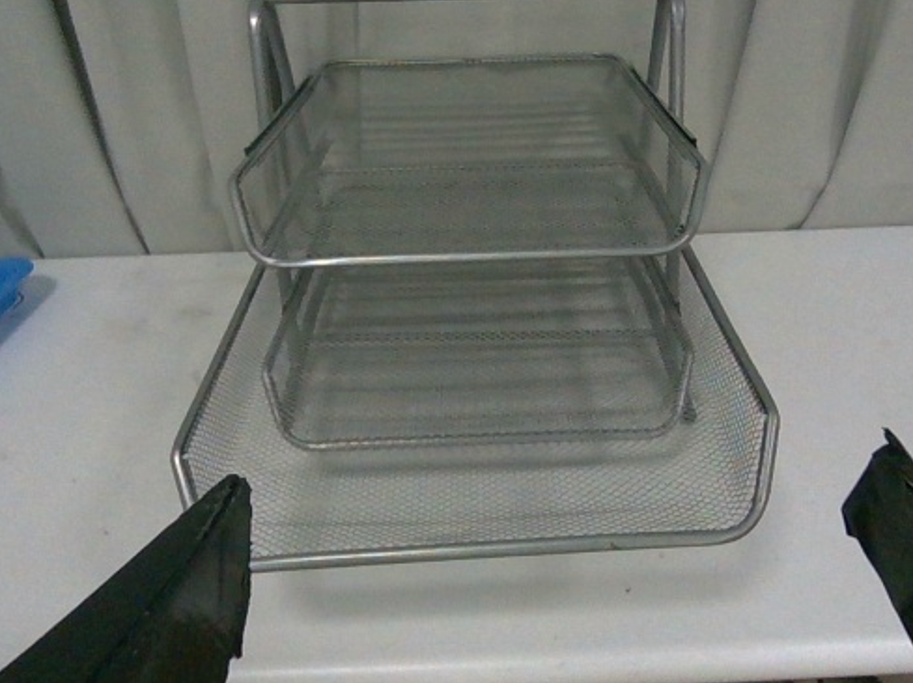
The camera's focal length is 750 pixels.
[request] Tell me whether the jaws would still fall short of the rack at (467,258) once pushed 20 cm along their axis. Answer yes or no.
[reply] yes
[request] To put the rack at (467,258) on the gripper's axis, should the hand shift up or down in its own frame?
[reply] down
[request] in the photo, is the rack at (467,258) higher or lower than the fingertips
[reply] higher
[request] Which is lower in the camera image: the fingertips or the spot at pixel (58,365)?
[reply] the fingertips
